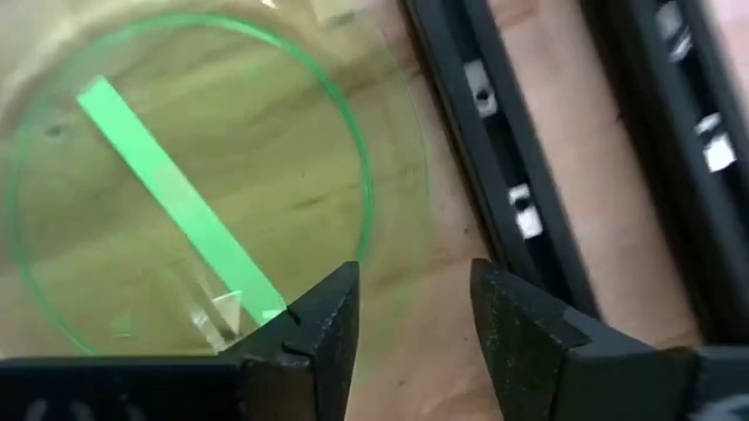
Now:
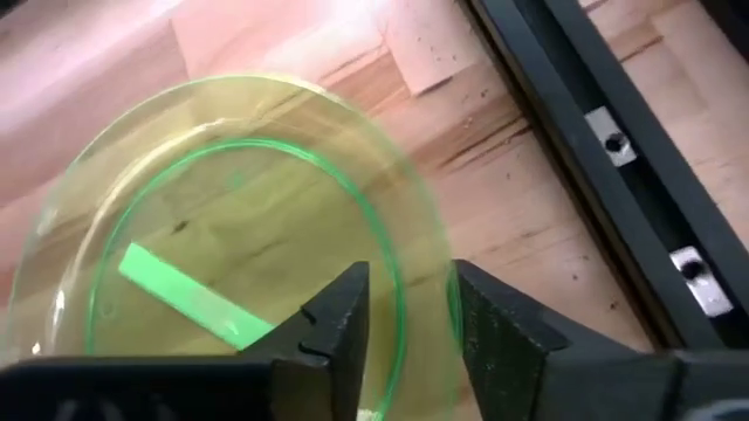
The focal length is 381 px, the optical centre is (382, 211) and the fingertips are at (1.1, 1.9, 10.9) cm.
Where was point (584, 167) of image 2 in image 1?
[458, 115]
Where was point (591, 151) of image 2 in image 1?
[465, 101]
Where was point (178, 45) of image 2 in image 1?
out of view
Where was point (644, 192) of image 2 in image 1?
[499, 139]
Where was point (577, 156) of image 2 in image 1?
[454, 103]
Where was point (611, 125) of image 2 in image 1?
[483, 80]
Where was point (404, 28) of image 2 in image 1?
out of view
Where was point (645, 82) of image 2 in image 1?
[516, 50]
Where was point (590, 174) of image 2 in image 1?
[462, 121]
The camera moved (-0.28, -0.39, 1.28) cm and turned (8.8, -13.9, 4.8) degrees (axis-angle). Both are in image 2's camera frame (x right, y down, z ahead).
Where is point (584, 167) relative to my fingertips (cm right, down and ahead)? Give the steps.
Match in image 1: (458, 115)
Lens distortion: small
Corrected for the turn = (458, 115) rotated by (-8.8, 13.9, -4.8) degrees = (551, 160)
Disparity in x = 551 - 584 = -33 px
Pixels from centre = 551 - 382 = 169 px
Depth = (focal length * move right - pixels from centre * move ahead) / disparity = (381 * (-0.28) - 169 * 1.28) / (-33) = (-106.68 - 216.32) / (-33) = -323 / (-33) = 9.8 cm
Right of the camera = (x - centre x) * depth / focal length = (584 - 382) * 9.8 / 381 = 5.2 cm
Down from the camera = (y - centre y) * depth / focal length = (167 - 211) * 9.8 / 381 = -1.1 cm
Offset = (right, down, depth) - fingertips = (5.2, -1.1, 9.8) - (1.1, 1.9, 10.9) = (4.1, -3.0, -1.1) cm
Between the fingers? no
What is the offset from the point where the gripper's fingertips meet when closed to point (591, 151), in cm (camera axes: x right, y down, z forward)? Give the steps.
Match in image 1: (465, 101)
Lens distortion: small
Corrected for the turn = (465, 101) rotated by (-8.8, 13.9, -4.8) degrees = (557, 145)
Disparity in x = 557 - 591 = -34 px
Pixels from centre = 557 - 382 = 175 px
Depth = (focal length * move right - pixels from centre * move ahead) / disparity = (381 * (-0.28) - 175 * 1.28) / (-34) = (-106.68 - 224) / (-34) = -330.68 / (-34) = 9.7 cm
Right of the camera = (x - centre x) * depth / focal length = (591 - 382) * 9.7 / 381 = 5.3 cm
Down from the camera = (y - centre y) * depth / focal length = (151 - 211) * 9.7 / 381 = -1.5 cm
Offset = (right, down, depth) - fingertips = (5.3, -1.5, 9.7) - (1.1, 1.9, 10.9) = (4.2, -3.4, -1.2) cm
Between the fingers? no
